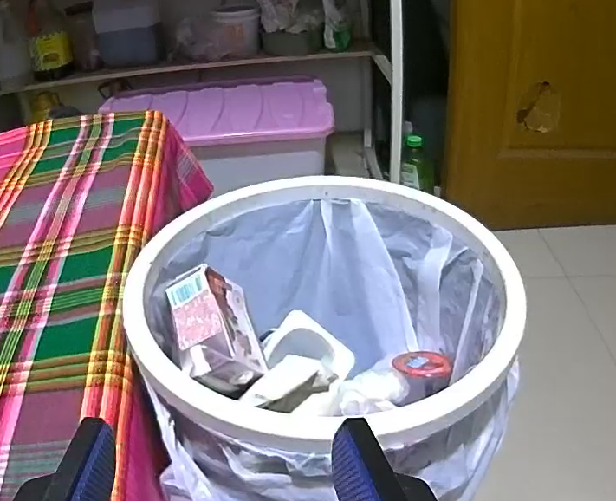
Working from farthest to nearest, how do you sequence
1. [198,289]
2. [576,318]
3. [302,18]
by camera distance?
[302,18] → [576,318] → [198,289]

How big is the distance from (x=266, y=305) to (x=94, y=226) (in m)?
0.15

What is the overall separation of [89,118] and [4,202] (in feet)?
0.58

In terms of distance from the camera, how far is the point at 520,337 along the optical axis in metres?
0.27

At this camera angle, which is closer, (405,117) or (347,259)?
(347,259)

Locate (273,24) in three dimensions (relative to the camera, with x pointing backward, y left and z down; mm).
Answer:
(-1221, 68, -552)

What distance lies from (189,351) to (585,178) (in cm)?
124.8

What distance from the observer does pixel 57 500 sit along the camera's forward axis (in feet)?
0.26

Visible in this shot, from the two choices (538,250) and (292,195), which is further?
(538,250)

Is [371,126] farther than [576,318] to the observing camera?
Yes

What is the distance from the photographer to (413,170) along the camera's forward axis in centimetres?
118.7

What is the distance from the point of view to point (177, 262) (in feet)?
1.20

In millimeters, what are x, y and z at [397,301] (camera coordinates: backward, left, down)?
(-423, -72, 39)

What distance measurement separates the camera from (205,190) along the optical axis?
640 mm

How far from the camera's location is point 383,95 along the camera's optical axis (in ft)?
4.50

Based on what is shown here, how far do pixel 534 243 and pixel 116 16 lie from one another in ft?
3.85

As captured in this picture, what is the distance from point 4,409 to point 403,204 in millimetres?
306

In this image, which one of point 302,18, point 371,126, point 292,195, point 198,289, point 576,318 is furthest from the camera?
point 371,126

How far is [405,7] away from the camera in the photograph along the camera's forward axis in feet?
3.99

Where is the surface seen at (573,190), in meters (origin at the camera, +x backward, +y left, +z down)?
(-1.255, -0.690, -0.165)

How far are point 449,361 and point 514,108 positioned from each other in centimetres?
91.3

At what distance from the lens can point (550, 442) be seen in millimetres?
798

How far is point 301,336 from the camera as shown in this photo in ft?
1.22
